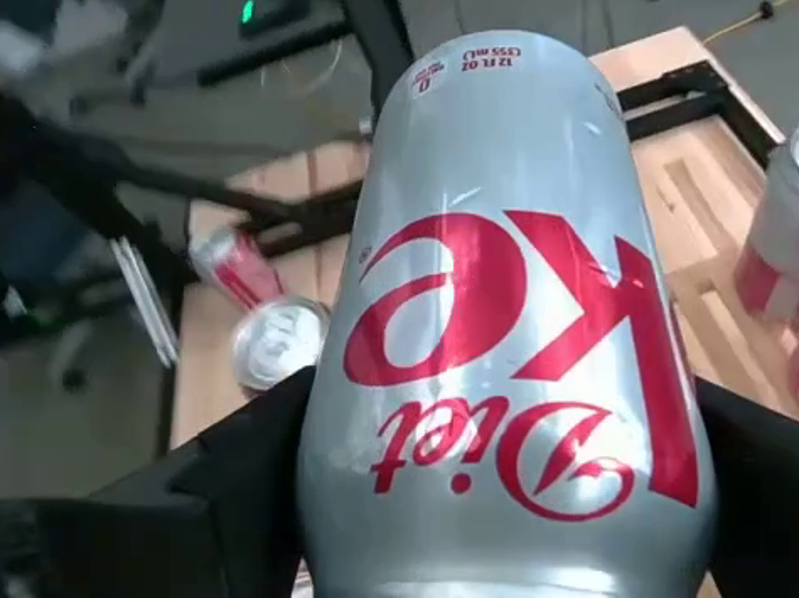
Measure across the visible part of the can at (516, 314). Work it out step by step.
Physical size ≈ 5.2 cm
Endpoints: (332, 313), (669, 315)
Apparent size = √((669 − 332)² + (315 − 313)²) = 337 px
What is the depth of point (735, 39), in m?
1.982
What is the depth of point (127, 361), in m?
1.801
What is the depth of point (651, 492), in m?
0.065
